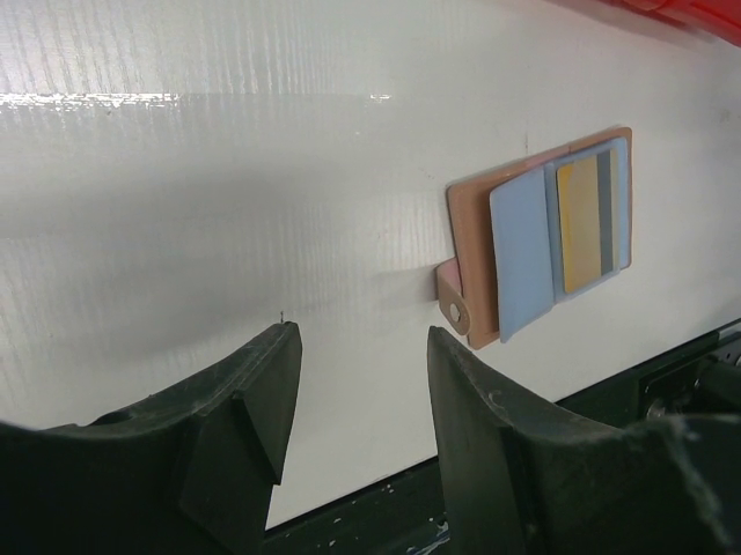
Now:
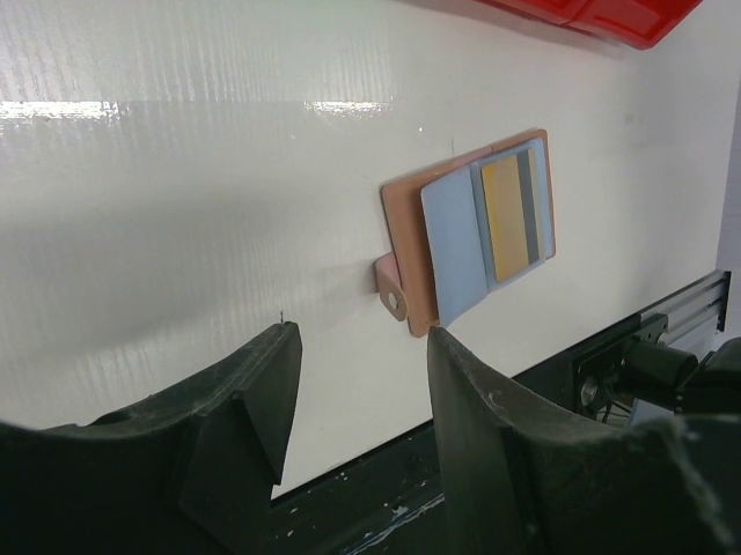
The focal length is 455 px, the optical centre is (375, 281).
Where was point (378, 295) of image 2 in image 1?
[437, 303]
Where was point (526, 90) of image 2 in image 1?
[611, 84]
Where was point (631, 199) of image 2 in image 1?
[720, 206]
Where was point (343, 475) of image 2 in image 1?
[389, 488]
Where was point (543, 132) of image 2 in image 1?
[627, 130]
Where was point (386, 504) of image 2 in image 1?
[431, 519]
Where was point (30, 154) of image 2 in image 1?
[91, 148]
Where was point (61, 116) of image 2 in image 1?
[123, 109]
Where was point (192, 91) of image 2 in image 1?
[255, 83]
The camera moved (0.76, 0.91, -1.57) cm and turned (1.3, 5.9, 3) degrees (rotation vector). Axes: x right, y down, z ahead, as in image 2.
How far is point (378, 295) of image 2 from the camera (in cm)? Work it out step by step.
In image 1: (437, 303)
Lens distortion: small
With the camera's turn undone = (437, 303) rotated by (-1.3, -5.9, -3) degrees = (391, 311)
Shift in y = 311 - 295 = 16 px
Pixels from centre = 311 - 281 = 30 px
Depth = (focal length * move down - pixels from centre * move ahead) / shift = (455 * 0.91 - 30 * (-1.57)) / 16 = (414.05 - (-47.1)) / 16 = 461.15 / 16 = 28.8 cm
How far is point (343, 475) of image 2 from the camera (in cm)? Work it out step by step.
In image 1: (389, 488)
Lens distortion: small
With the camera's turn undone = (389, 488) rotated by (-1.3, -5.9, -3) degrees = (353, 501)
Shift in y = 501 - 475 = 26 px
Pixels from centre = 501 - 281 = 220 px
Depth = (focal length * move down - pixels from centre * move ahead) / shift = (455 * 0.91 - 220 * (-1.57)) / 26 = (414.05 - (-345.4)) / 26 = 759.45 / 26 = 29.2 cm
